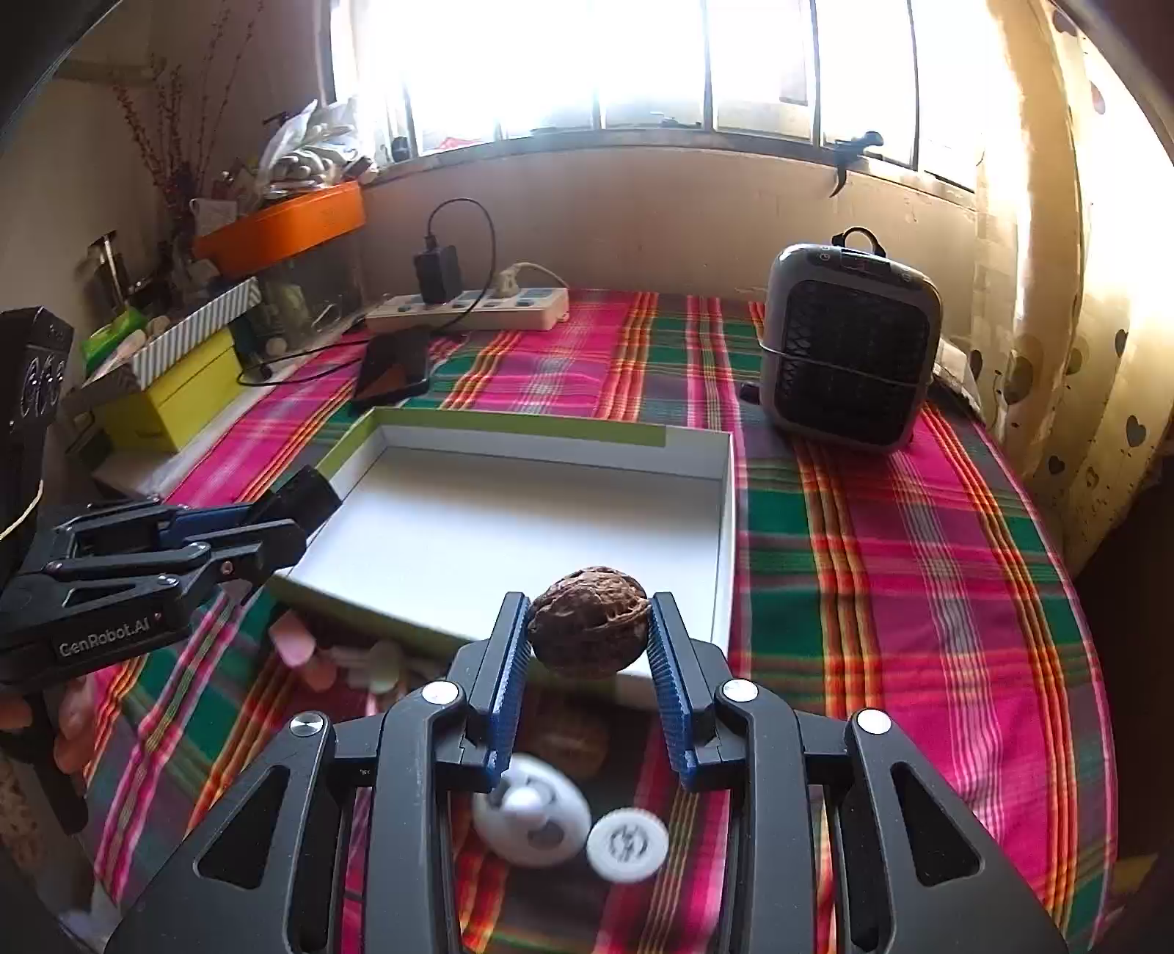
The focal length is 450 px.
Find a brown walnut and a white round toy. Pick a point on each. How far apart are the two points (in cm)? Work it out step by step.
Brown walnut: at (589, 621), depth ≈ 10.1 cm
White round toy: at (533, 815), depth ≈ 12.1 cm
Difference in the image plane ≈ 7.9 cm
Depth difference = 12.1 - 10.1 = 2.0 cm
Total distance = √(difference in the image plane² + depth difference²) = √(7.9² + 2.0²) = 8.1 cm
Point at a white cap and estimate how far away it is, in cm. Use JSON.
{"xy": [628, 845], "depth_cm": 11.3}
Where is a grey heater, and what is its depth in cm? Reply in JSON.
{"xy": [852, 353], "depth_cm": 23.0}
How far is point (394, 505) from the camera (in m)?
0.263
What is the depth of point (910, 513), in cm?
23.2
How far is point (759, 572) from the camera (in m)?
0.212
